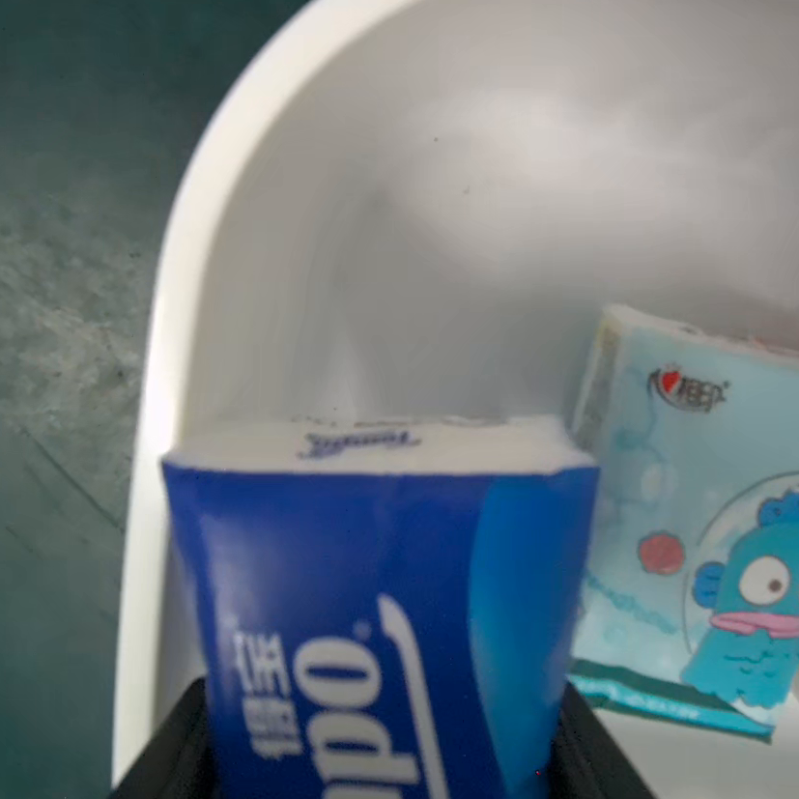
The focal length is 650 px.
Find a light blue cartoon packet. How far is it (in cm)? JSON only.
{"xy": [735, 437], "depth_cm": 11.8}
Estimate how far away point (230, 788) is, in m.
0.07
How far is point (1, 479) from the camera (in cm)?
15.7
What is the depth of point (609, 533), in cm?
12.2
